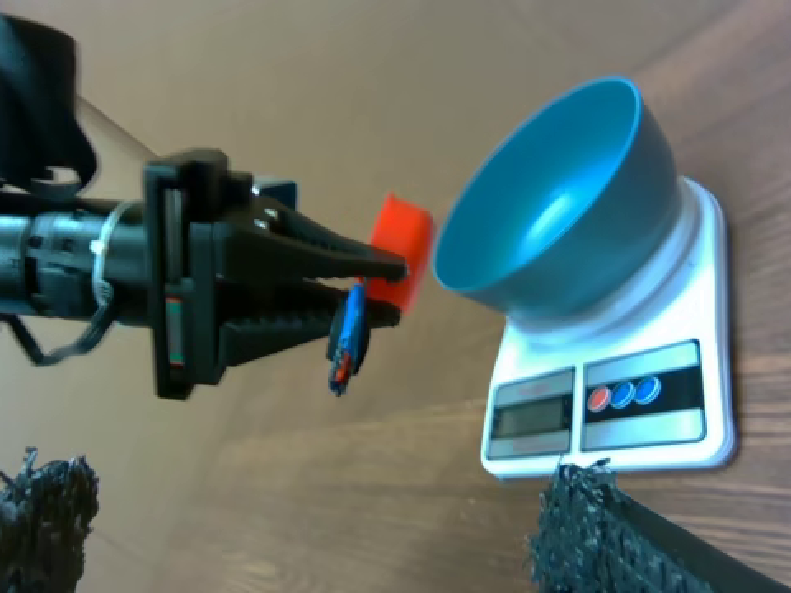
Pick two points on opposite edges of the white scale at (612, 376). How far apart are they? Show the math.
Real span ≈ 14.7 cm
Edge pixels: (505, 333), (727, 321)
Span in pixels = √((727 − 505)² + (333 − 321)²) = 222 px
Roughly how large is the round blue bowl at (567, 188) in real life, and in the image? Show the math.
Real span ≈ 13.7 cm
Edge pixels: (475, 300), (654, 121)
Span in pixels = √((654 − 475)² + (300 − 121)²) = 253 px
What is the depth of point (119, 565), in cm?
88.6
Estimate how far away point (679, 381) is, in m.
0.267
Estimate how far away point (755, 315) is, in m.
0.275
